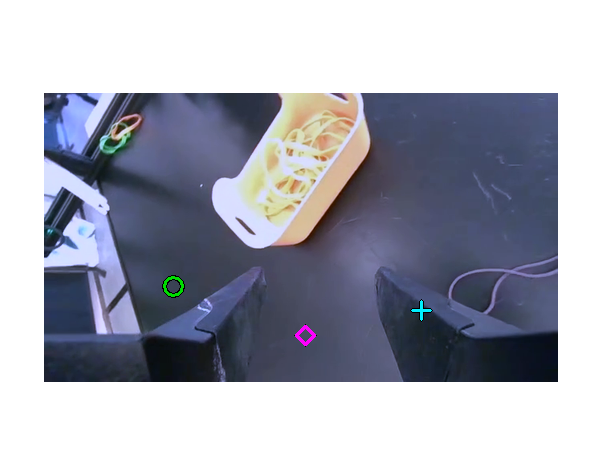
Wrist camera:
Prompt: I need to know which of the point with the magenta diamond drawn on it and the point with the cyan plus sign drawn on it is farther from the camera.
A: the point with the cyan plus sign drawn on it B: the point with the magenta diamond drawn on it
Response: B: the point with the magenta diamond drawn on it

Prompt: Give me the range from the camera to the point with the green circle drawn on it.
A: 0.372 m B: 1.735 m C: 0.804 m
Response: A: 0.372 m

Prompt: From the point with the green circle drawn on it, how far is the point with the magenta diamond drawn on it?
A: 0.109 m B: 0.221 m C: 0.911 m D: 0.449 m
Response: B: 0.221 m

